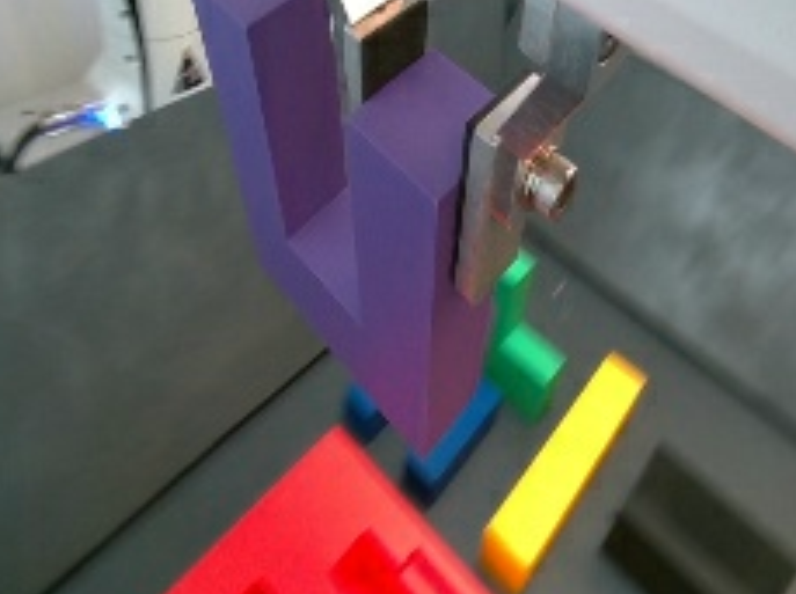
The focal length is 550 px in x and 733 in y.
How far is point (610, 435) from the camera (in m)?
0.46
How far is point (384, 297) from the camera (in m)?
0.16
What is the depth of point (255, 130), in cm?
17.8
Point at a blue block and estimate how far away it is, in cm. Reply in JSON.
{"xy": [436, 470], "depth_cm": 43.5}
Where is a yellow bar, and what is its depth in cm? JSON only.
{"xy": [526, 526], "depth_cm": 40.6}
